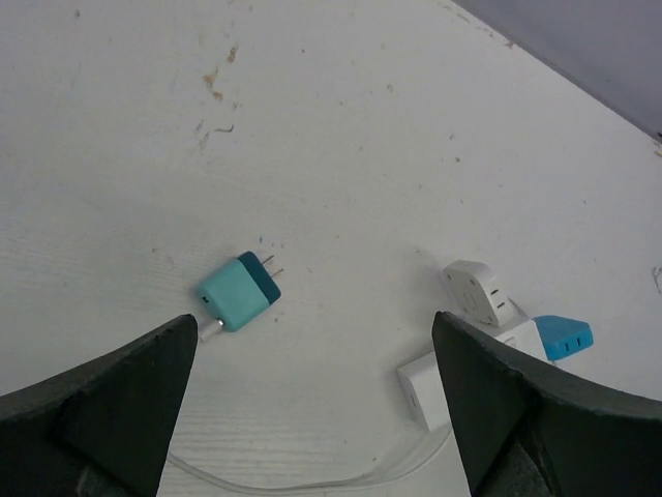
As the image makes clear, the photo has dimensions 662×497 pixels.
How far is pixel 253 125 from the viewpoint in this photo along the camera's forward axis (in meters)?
0.33

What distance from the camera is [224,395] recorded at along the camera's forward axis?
28.3cm

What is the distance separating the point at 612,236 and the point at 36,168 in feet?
2.24

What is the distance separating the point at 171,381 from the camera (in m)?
0.12

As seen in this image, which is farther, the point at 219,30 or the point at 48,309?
the point at 219,30

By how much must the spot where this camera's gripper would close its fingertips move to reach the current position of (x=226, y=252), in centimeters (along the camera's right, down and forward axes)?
(-7.5, -2.4, 15.1)

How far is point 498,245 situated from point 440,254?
0.298ft

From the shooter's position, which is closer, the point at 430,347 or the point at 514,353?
the point at 514,353

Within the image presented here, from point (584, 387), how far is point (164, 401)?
0.358ft

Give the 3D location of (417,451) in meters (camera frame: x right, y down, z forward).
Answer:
(0.071, 0.177, 0.355)

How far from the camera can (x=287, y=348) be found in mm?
311

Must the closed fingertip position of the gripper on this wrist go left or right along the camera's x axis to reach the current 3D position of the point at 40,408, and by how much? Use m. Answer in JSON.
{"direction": "left", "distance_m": 0.045}

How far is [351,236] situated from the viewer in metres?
0.36

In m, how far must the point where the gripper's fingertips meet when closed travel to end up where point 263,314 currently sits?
0.17

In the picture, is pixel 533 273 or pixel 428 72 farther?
pixel 533 273

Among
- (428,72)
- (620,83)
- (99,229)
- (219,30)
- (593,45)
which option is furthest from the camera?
(620,83)

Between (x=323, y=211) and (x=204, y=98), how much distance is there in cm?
12.9

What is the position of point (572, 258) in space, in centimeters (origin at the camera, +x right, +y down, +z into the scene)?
(30.8, 0.8, 52.5)

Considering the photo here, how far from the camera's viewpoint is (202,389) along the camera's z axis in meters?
0.28

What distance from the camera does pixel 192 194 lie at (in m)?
0.29

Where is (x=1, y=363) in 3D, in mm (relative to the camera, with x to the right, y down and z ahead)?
(-190, 63, 226)

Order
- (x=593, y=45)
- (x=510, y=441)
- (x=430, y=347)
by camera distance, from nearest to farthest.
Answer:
(x=510, y=441) < (x=430, y=347) < (x=593, y=45)

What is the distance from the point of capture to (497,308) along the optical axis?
33.0 cm

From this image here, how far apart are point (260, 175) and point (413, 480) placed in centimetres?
29.2

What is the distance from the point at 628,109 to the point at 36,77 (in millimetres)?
818

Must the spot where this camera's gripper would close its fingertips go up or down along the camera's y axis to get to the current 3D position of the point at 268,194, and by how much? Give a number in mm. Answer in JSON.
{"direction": "up", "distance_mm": 71}

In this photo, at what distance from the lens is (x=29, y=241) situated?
241mm
